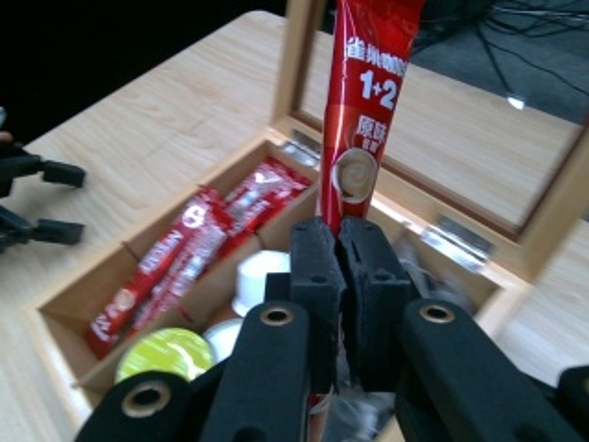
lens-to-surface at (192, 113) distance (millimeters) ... 490
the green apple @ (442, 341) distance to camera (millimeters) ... Not in frame
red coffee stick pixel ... (359, 111)
